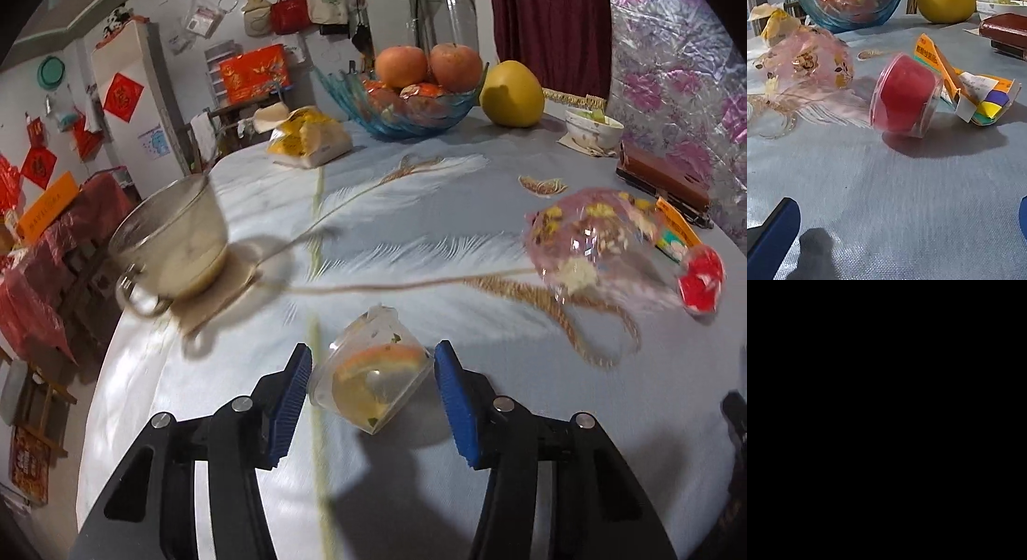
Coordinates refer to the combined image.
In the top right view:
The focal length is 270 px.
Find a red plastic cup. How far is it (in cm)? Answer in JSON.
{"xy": [903, 97], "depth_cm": 15.1}
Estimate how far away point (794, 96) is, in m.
0.239
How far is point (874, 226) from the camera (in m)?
0.112
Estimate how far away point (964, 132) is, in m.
0.175
